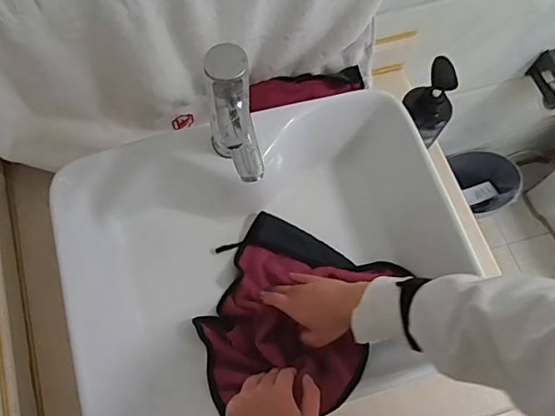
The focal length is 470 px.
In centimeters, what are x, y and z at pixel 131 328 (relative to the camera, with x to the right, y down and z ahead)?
(-18.5, 15.1, 56.7)

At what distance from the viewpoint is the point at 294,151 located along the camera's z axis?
672 mm

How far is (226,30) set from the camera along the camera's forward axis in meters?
0.586

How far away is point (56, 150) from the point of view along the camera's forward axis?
2.210 ft

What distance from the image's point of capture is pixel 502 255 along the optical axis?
1506 mm

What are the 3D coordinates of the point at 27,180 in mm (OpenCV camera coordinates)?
(-392, -42, 705)

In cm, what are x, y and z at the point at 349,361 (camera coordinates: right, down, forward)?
(8.3, 18.1, 54.6)

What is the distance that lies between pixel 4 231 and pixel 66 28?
1.008 ft

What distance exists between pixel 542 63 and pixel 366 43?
466 millimetres

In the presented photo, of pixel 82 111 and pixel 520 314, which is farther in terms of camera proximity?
pixel 82 111

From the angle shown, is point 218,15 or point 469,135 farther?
point 469,135

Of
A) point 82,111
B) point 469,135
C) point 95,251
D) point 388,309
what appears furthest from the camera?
point 469,135

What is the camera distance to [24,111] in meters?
0.603

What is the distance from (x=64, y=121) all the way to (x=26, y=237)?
184 millimetres

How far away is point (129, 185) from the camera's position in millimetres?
607

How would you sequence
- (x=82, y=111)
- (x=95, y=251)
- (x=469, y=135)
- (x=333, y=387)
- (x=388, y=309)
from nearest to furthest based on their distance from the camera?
1. (x=388, y=309)
2. (x=333, y=387)
3. (x=95, y=251)
4. (x=82, y=111)
5. (x=469, y=135)

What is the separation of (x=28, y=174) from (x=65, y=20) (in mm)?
301

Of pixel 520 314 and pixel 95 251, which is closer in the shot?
pixel 520 314

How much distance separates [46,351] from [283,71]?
538mm

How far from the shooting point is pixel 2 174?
678 mm

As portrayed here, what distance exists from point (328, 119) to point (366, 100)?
0.187ft

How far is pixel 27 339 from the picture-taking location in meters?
0.613

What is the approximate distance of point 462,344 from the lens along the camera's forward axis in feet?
1.295
